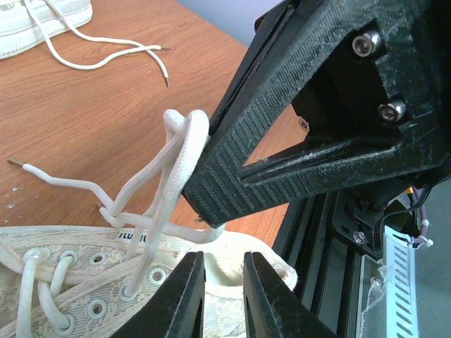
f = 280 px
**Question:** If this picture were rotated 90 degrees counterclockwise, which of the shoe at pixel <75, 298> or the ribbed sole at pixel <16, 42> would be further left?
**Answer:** the ribbed sole

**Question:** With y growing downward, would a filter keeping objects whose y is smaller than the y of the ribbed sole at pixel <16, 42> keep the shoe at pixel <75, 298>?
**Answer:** no

